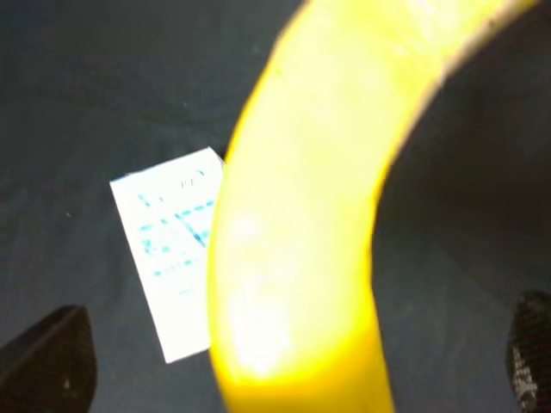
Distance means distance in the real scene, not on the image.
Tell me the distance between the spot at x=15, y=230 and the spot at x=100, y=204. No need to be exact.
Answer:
Around 0.06 meters
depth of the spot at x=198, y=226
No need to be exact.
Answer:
Around 0.29 meters
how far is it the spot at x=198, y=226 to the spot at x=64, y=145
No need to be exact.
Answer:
Around 0.12 meters
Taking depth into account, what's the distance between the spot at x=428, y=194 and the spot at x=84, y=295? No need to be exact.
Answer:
Around 0.22 meters
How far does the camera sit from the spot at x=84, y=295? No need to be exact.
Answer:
Around 0.33 meters
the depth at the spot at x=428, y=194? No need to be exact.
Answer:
Around 0.33 meters
